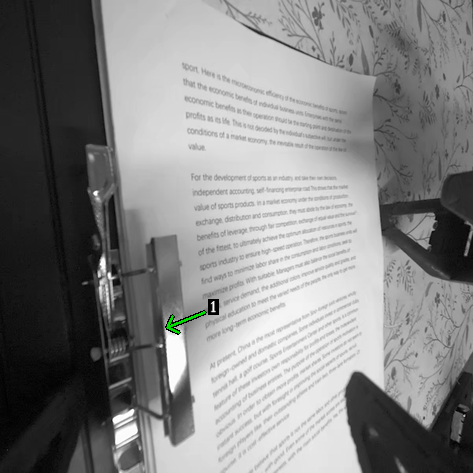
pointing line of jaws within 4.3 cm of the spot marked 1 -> Yes.
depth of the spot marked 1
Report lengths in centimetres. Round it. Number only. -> 10
